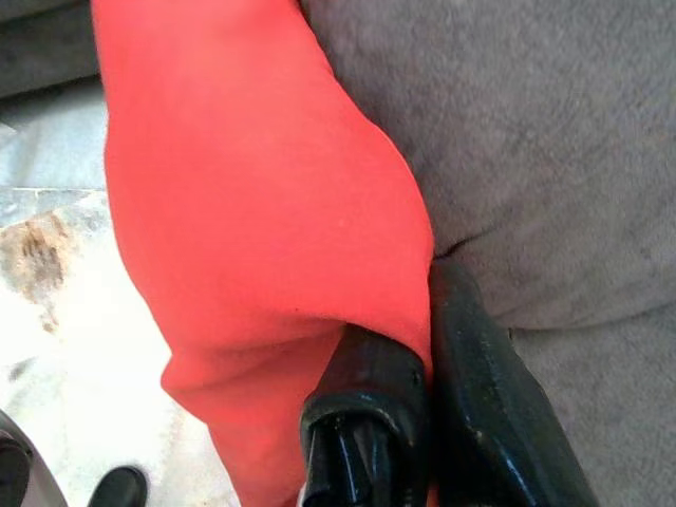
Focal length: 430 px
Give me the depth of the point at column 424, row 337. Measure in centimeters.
about 6.4 cm

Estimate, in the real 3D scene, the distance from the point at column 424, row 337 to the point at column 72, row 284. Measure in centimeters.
about 75.6 cm

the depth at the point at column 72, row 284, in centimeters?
about 67.8 cm

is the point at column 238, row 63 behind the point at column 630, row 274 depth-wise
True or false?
false

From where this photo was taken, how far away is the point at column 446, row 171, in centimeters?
about 12.6 cm

